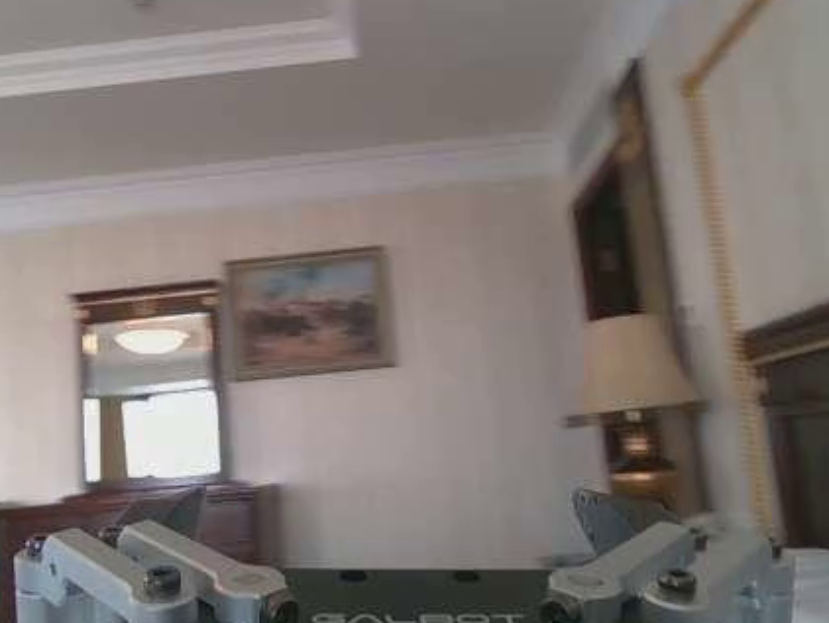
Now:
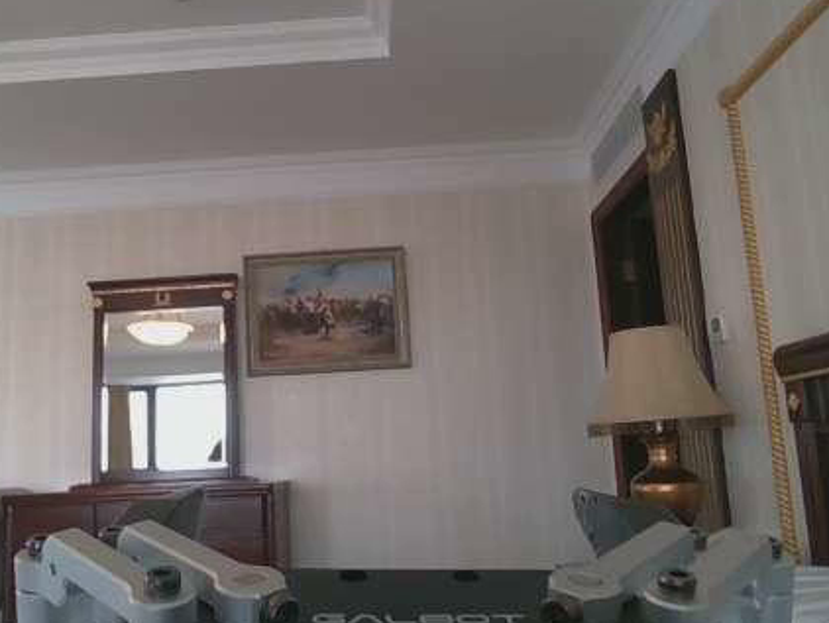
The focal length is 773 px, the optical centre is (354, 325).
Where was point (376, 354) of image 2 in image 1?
[359, 355]
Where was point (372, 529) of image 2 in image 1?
[362, 529]
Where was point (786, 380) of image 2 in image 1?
[754, 364]
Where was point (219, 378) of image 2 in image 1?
[205, 384]
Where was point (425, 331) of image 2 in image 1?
[408, 329]
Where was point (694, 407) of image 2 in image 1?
[668, 395]
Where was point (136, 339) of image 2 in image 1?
[125, 348]
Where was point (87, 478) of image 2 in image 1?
[78, 489]
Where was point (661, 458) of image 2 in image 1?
[639, 447]
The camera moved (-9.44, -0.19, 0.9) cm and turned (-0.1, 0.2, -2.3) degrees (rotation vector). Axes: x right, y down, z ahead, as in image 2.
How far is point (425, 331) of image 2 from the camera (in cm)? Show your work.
In image 1: (408, 329)
Lens distortion: small
Without the rotation = (408, 329) rotated by (0.1, -0.2, 2.3) degrees = (405, 330)
Parallax in x = 405 - 425 = -20 px
Pixels from centre = 405 - 354 = 51 px
Depth = (focal length · move right - pixels from centre · move ahead) / parallax = (773 · (-9.44) - 51 · 0.9) / (-20) = (-7297.12 - 45.9) / (-20) = -7343.02 / (-20) = 367.2 cm
